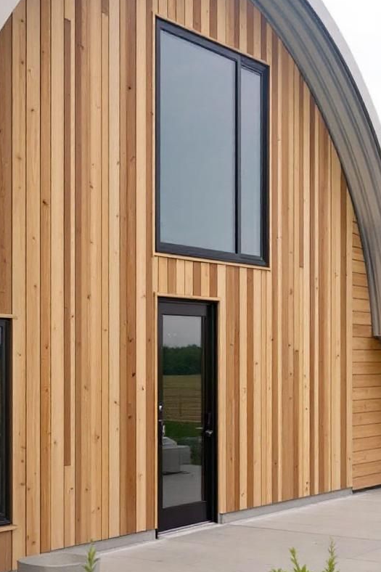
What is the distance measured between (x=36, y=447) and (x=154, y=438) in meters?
1.61

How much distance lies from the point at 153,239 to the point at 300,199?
317 centimetres

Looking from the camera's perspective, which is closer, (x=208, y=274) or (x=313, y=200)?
(x=208, y=274)

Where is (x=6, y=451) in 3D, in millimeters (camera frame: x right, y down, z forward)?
(-1448, 1297, 7585)

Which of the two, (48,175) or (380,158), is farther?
(380,158)

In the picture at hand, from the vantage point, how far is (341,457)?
12471mm

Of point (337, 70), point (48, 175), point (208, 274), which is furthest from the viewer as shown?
point (337, 70)

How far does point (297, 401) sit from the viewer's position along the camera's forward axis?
11605 millimetres

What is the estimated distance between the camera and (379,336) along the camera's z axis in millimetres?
13270

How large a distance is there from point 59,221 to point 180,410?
249 centimetres

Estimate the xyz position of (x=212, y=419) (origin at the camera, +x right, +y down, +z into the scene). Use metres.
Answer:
(0.23, 1.39, 10.08)

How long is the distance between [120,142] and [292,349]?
3816 mm

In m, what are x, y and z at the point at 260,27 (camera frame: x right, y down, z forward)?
(0.82, -3.00, 11.34)

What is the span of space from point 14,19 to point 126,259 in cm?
234

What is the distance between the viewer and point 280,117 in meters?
11.6

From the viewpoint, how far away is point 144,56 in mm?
9364

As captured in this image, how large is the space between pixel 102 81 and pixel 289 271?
3.78m

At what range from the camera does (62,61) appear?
838 cm

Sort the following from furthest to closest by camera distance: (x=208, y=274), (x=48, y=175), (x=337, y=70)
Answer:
(x=337, y=70) → (x=208, y=274) → (x=48, y=175)

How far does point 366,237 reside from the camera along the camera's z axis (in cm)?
1306

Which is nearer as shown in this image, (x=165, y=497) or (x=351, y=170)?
(x=165, y=497)

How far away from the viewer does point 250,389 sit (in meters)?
10.7

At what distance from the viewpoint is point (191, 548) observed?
28.5 feet
